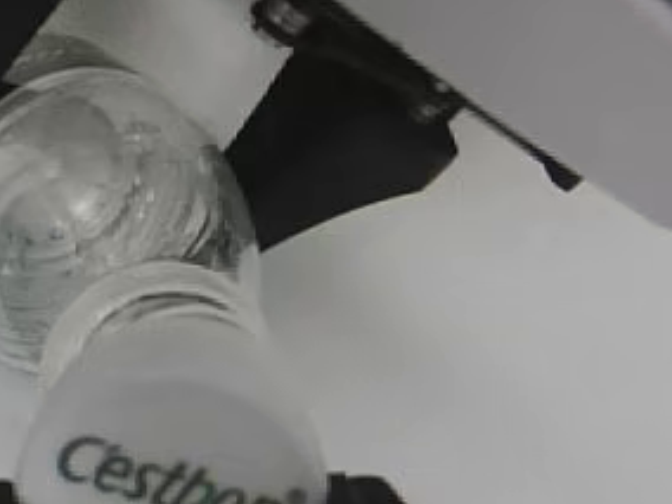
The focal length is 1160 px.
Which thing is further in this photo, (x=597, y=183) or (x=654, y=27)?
(x=597, y=183)

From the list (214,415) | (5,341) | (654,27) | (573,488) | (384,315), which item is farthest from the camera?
(573,488)

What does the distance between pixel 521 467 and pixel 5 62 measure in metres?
0.245

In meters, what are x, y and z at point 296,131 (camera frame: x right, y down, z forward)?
(-0.008, -0.025, 0.239)

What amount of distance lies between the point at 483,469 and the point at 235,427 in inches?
11.18

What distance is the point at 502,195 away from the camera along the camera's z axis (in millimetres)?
363

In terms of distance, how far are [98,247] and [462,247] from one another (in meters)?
0.186

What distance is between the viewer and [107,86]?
0.218 m

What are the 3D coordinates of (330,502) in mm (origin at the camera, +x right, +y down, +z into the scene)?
(-1, 25, 113)

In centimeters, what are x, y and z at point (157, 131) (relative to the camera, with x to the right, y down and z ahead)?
(-3.2, -2.2, 21.1)

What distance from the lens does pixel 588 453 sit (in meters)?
0.401

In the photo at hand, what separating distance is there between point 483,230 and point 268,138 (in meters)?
0.132

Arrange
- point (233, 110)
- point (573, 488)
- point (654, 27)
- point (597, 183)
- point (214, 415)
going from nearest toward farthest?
point (214, 415) → point (654, 27) → point (597, 183) → point (233, 110) → point (573, 488)

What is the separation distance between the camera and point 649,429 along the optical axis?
0.408 meters

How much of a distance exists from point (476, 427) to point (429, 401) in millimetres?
20

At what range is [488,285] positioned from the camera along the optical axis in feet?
1.210

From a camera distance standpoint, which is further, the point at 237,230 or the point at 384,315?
the point at 384,315

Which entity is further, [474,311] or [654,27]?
[474,311]

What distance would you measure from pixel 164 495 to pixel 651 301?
30.4cm

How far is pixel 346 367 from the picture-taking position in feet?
1.172

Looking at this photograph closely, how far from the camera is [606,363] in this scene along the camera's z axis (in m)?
0.394

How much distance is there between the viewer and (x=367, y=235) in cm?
34.8

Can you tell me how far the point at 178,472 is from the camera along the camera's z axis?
0.114 m
